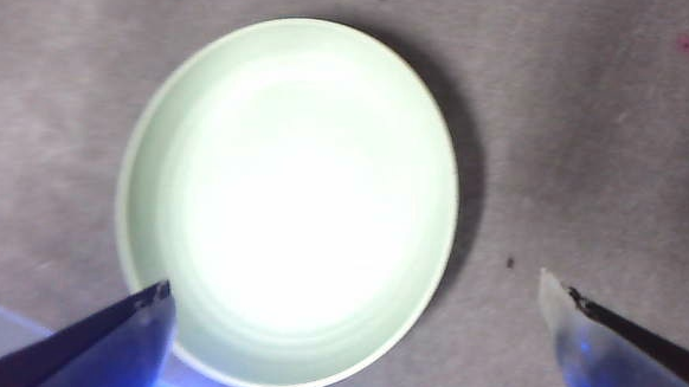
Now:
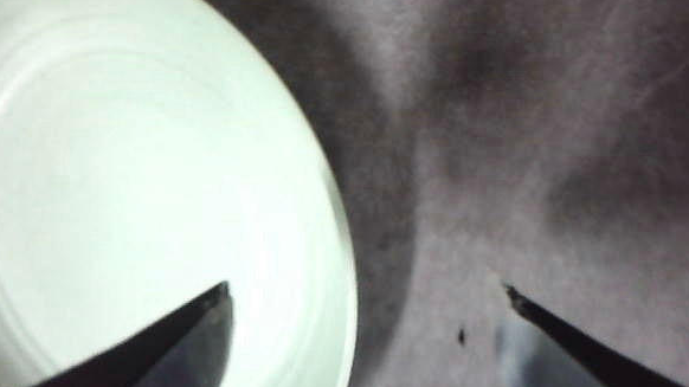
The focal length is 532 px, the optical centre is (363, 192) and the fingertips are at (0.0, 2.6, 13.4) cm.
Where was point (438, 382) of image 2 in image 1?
[492, 296]
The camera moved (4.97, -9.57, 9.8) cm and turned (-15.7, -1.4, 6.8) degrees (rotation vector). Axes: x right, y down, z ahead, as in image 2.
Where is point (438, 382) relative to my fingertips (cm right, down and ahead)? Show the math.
In image 1: (492, 296)
Lens distortion: small
With the camera's turn undone = (492, 296) rotated by (15.7, 1.4, -6.8) degrees = (507, 133)
Disparity in y = 133 - 382 = -249 px
Pixels from centre = 133 - 192 = -59 px
Depth = (focal length × move down - pixels from centre × move ahead) / disparity = (532 × (-9.57) - (-59) × 9.8) / (-249) = (-5091.24 - (-578.2)) / (-249) = -4513.04 / (-249) = 18.1 cm
Right of the camera = (x - centre x) × depth / focal length = (438 - 363) × 18.1 / 532 = 2.6 cm
Down from the camera = (y - centre y) × depth / focal length = (382 - 192) × 18.1 / 532 = 6.5 cm
Offset = (right, down, depth) - fingertips = (2.6, 6.5, 18.1) - (0.0, 2.6, 13.4) = (2.6, 3.9, 4.7) cm
Is that point where the fingertips would close? no
